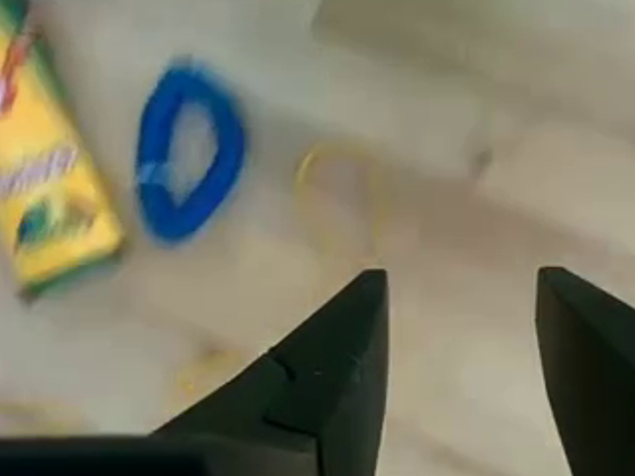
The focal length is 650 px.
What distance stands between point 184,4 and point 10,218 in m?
0.094

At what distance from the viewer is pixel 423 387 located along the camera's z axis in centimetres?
23.8

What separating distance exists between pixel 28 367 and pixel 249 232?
0.319 ft

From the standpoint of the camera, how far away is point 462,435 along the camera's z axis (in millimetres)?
238

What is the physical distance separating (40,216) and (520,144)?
0.167 meters

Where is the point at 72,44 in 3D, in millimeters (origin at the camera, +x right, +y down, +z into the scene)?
(-86, -69, 241)

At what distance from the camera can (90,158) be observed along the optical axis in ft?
0.797

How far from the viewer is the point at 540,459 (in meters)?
0.235

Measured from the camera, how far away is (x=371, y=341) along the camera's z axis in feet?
0.282

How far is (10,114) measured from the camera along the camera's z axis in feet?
0.755

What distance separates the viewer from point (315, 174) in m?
0.234

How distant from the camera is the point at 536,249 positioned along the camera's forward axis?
225mm

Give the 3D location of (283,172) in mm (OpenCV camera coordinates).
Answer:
(-11, -24, 235)

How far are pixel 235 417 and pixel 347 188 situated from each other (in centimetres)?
17.2

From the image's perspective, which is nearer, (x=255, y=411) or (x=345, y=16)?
(x=255, y=411)

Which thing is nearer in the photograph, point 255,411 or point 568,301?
point 255,411
